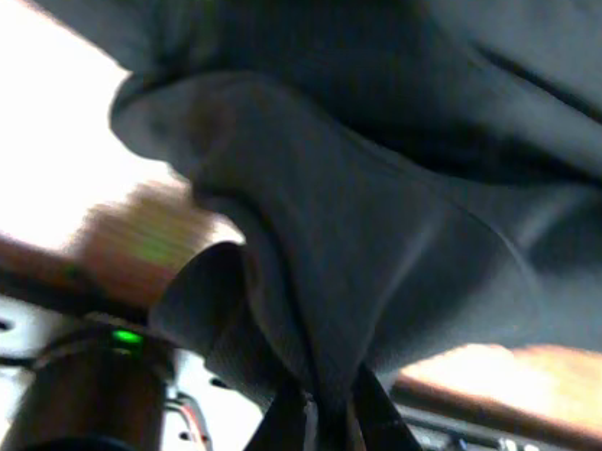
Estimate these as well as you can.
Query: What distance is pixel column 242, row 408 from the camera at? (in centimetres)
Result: 25.1 centimetres or so.
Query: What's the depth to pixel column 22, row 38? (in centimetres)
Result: It's about 19.9 centimetres away.
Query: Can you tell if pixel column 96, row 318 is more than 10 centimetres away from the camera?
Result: yes
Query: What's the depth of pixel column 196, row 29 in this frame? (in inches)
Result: Maybe 8.2 inches.
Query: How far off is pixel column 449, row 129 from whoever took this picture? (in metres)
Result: It's about 0.241 metres away.
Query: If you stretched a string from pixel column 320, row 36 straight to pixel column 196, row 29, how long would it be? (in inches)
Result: That's roughly 2.2 inches.
